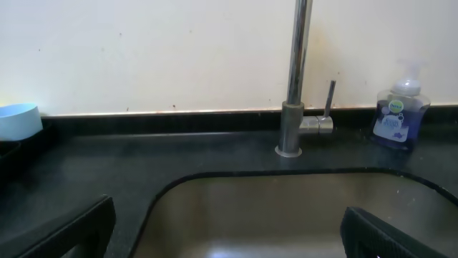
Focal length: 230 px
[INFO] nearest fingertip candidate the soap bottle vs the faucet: faucet
